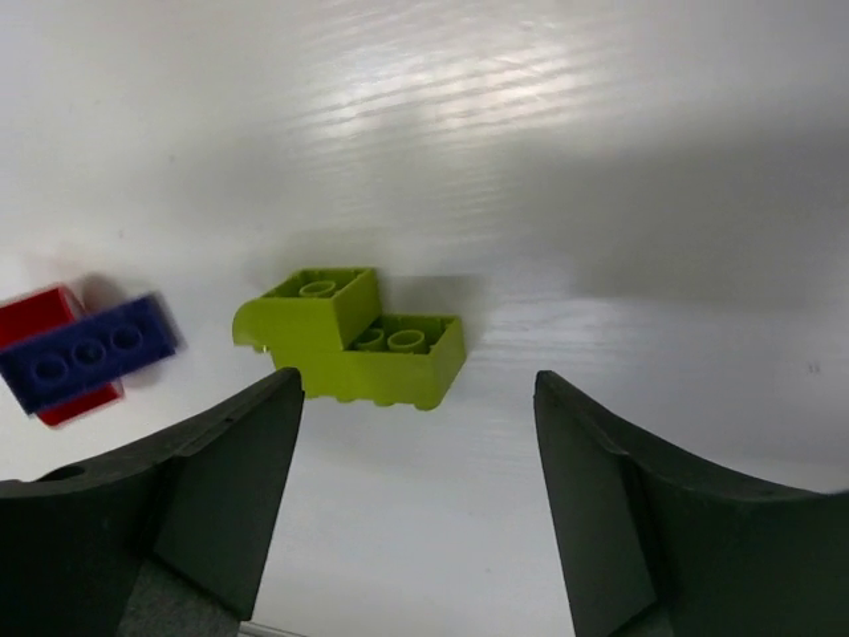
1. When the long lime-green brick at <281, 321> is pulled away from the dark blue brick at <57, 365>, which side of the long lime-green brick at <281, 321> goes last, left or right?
Left
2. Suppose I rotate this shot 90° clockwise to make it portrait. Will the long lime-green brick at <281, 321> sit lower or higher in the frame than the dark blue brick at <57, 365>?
Lower
